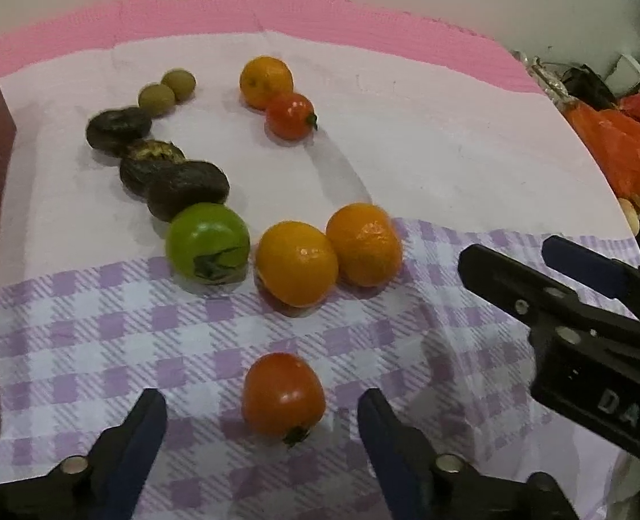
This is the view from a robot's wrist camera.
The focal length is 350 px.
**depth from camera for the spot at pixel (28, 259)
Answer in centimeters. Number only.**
13.6

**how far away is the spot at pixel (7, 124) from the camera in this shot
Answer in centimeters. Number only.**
15.9

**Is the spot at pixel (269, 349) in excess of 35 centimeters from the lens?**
no

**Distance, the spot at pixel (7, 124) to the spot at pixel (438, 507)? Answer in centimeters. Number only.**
30.2

